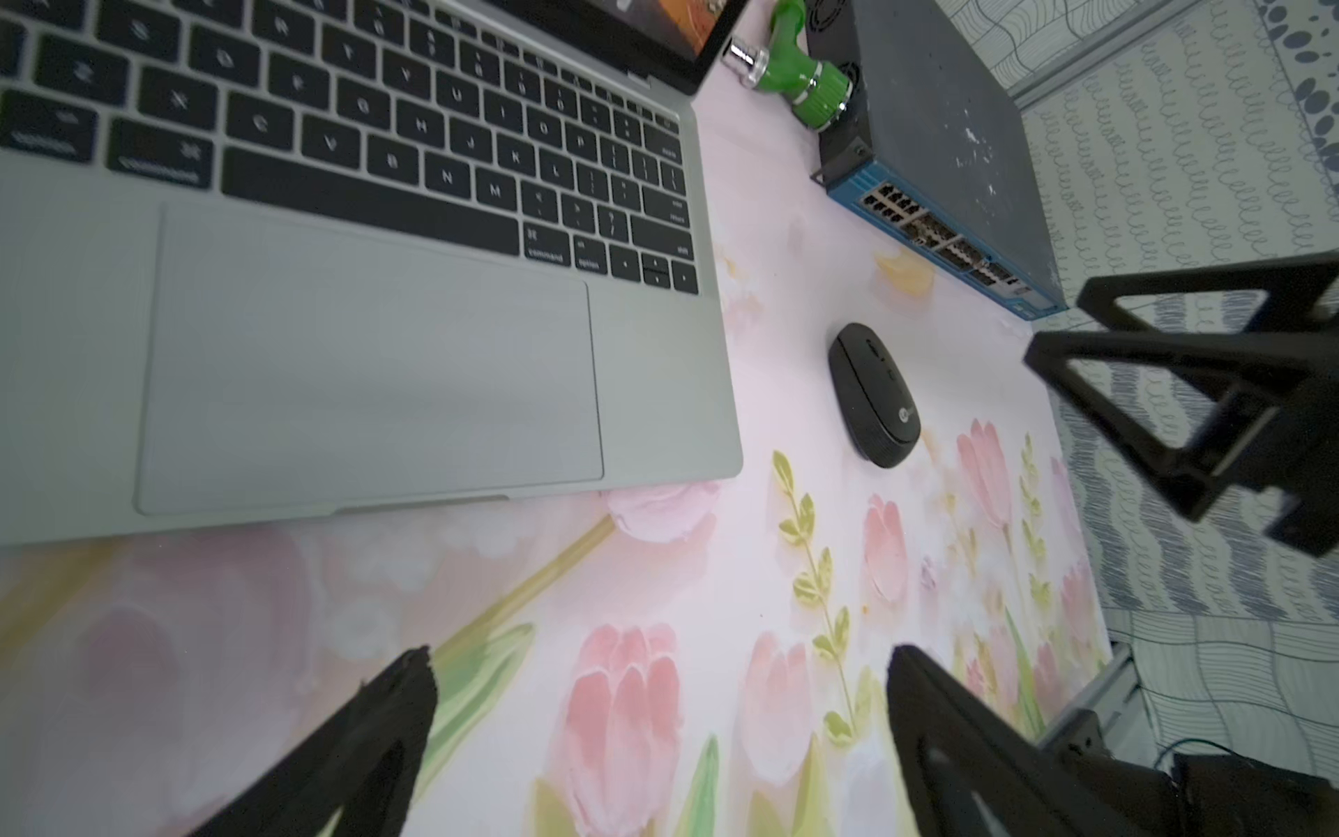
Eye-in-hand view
Prompt: Give the depth of the black oval mouse @ (876, 402) relative to the camera. Measure in centimetres. A rough figure will do.
Response: about 31 cm

Prompt: Quick check: the black oval mouse @ (876, 402) wider than 2.7 cm? Return a boolean.
Response: true

Prompt: What length does the black oval mouse @ (876, 402) have, in centimetres? A rough figure will do.
Response: about 9 cm

Prompt: How far is the laptop @ (360, 277) from where the picture was taken, in centimetres? A rough figure will do.
Response: about 16 cm

